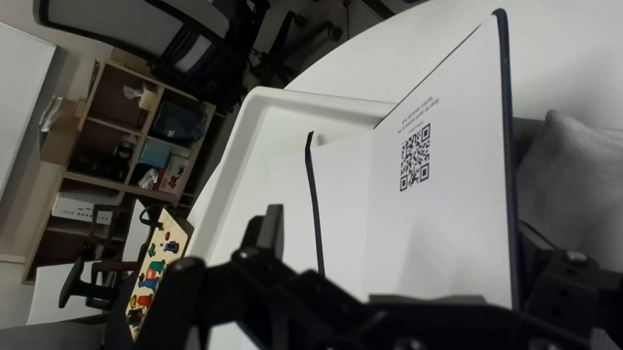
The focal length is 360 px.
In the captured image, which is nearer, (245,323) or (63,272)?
(245,323)

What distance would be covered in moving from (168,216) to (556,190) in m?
0.569

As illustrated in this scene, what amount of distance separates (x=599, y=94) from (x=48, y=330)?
1.988 metres

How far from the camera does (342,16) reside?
1.908 m

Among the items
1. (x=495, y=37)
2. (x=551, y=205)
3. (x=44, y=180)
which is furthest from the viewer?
(x=44, y=180)

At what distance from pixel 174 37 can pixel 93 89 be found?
4.480ft

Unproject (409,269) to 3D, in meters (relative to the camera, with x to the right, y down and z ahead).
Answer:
(0.056, 0.055, 0.208)

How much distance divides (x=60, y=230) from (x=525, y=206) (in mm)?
3623

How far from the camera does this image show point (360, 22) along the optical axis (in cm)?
177.2

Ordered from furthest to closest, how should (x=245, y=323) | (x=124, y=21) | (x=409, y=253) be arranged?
(x=124, y=21)
(x=409, y=253)
(x=245, y=323)

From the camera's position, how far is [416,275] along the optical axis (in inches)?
7.82

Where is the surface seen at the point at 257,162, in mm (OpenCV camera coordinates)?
(-74, -17, 478)

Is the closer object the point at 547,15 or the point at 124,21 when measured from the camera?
the point at 547,15

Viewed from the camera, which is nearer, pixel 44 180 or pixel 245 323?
pixel 245 323

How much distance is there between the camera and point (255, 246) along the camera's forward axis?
0.403ft

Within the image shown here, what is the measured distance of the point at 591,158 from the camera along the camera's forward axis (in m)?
0.165

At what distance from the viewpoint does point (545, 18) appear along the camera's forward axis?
0.772 feet

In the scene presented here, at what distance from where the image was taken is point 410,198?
0.215 meters

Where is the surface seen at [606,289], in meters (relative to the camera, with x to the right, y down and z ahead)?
(0.092, 0.036, 0.112)

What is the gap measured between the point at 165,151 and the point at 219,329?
7.415 ft

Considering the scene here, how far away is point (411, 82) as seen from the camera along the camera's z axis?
0.311 m

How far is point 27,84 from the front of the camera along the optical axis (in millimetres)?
2643

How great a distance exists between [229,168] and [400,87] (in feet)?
0.890
